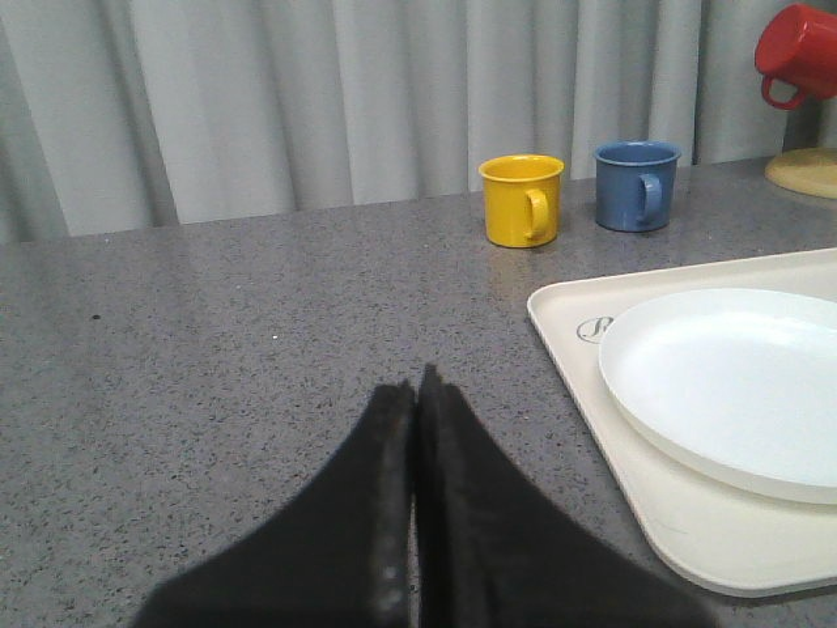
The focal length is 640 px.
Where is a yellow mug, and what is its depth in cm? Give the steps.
Location: (521, 189)
Edges: (484, 200), (559, 200)
Size in pixels = 559 − 484 = 75 px
True size ≈ 6.6 cm
Depth = focal length × true size / size in pixels = 640 × 6.6 / 75 = 56.3 cm
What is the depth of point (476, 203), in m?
0.704
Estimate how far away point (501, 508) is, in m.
0.075
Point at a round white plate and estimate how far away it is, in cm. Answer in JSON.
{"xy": [722, 376], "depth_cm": 38.4}
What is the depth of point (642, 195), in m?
0.571
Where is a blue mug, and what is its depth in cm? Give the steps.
Location: (634, 170)
Edges: (597, 186), (672, 186)
Size in pixels = 672 − 597 = 75 px
True size ≈ 6.6 cm
Depth = focal length × true size / size in pixels = 640 × 6.6 / 75 = 56.3 cm
